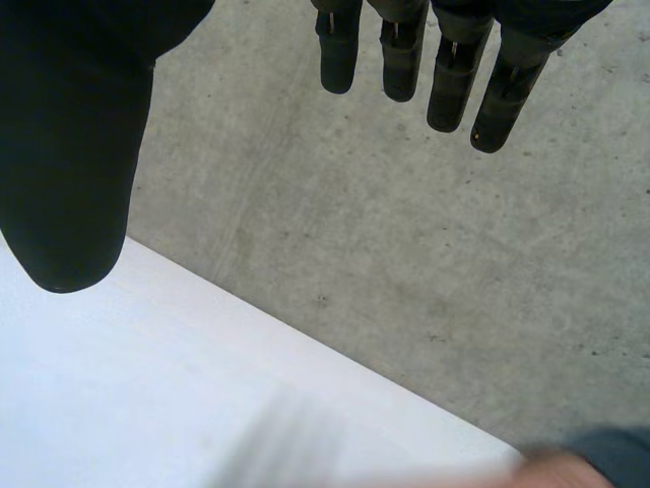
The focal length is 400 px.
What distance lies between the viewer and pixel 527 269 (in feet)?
2.11

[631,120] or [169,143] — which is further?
[169,143]

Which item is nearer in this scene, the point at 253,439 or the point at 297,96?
the point at 253,439

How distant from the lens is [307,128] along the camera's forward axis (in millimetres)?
691

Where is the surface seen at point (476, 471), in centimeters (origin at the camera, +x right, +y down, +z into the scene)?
(22.5, 33.3, 57.4)

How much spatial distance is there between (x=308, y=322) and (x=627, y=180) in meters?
0.56

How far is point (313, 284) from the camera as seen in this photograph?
0.73m

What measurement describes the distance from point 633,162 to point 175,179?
2.498 feet

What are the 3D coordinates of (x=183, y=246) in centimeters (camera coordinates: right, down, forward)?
(-26.7, 1.1, 77.4)

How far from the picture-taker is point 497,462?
621 millimetres

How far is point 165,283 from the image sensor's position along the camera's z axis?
68.5cm

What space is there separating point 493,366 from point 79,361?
0.61m

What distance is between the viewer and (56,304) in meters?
0.51

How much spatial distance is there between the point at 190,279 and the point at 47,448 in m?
0.41

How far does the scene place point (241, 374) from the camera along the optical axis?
1.819 ft

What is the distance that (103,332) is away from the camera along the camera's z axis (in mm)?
498

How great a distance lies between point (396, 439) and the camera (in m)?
0.56

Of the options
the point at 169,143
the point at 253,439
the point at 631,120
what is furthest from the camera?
the point at 169,143

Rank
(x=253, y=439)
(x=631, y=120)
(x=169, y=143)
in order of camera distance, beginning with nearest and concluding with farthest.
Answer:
(x=253, y=439), (x=631, y=120), (x=169, y=143)

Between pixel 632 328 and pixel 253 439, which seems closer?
pixel 253 439

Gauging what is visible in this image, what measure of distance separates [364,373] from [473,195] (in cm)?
35.4

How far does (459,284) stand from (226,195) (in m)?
0.44

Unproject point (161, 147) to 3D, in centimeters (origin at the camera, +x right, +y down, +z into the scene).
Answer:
(-30.2, -17.6, 75.6)
